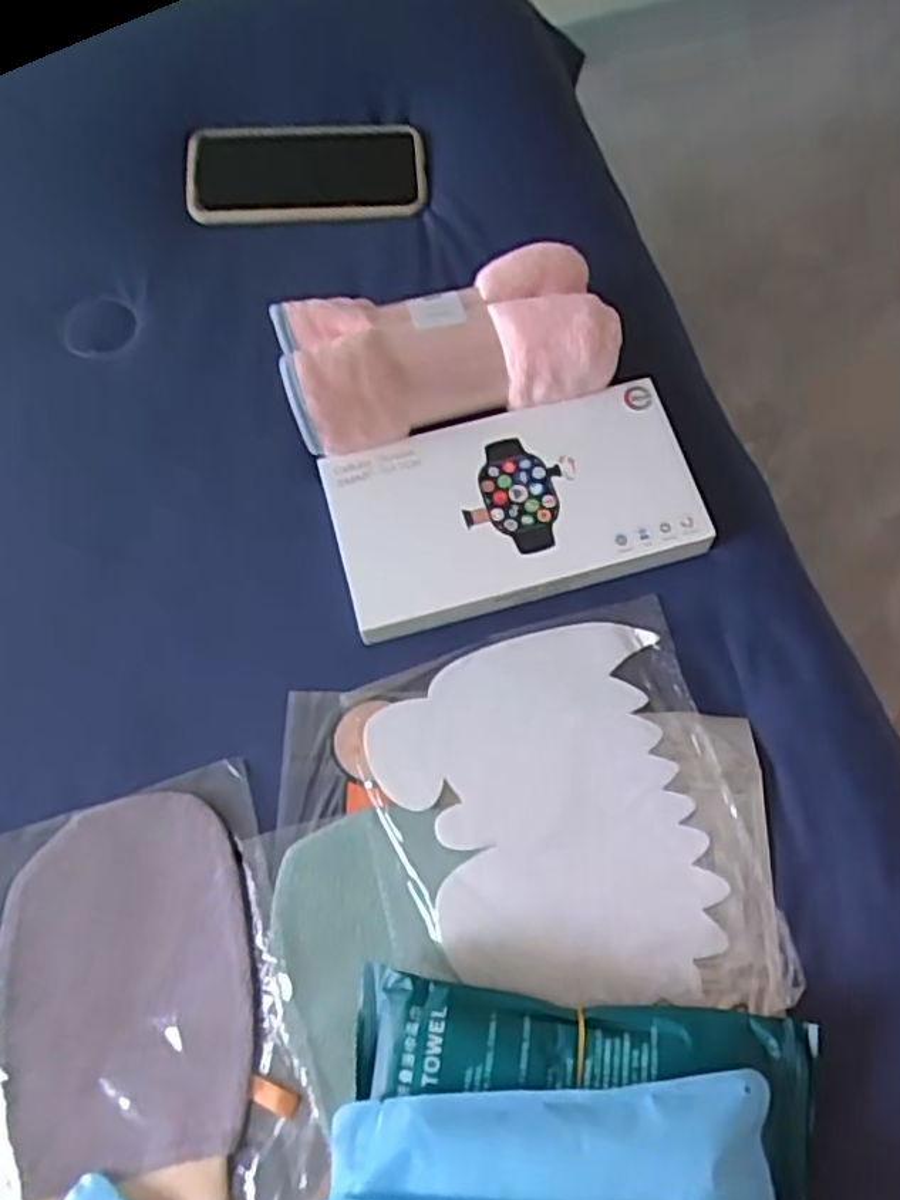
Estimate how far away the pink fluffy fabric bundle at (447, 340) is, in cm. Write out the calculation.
Opposite edges: (284, 389), (616, 311)
Actual size parallel to the image plane ≈ 19.7 cm
Apparent size = √((616 - 284)² + (389 - 311)²) = 341 px
Focal length ≈ 820 px
Depth = focal length · actual size / apparent size = 820 · 19.7 / 341 = 47.4 cm
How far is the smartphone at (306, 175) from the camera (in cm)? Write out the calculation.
Opposite edges: (185, 178), (426, 172)
Actual size parallel to the image plane ≈ 16.2 cm
Apparent size = √((426 - 185)² + (178 - 172)²) = 241 px
Depth = focal length · actual size / apparent size = 820 · 16.2 / 241 = 55.1 cm
